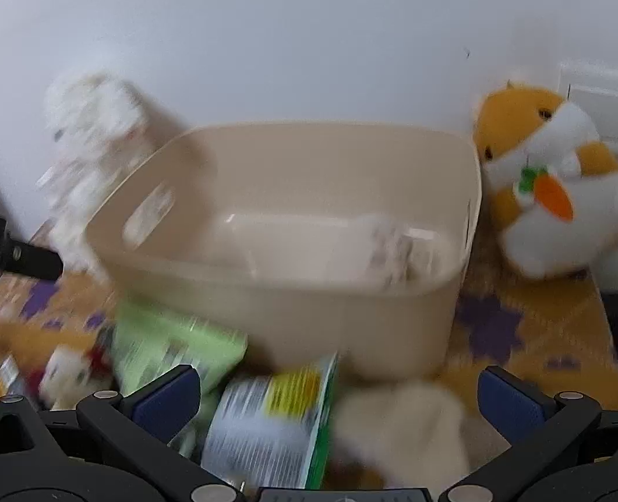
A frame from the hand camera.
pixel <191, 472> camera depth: 6.4cm
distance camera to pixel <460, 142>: 33.2cm
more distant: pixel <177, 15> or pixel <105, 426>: Pixel <177, 15>
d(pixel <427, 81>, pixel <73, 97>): 36.5cm
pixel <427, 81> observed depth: 38.0cm
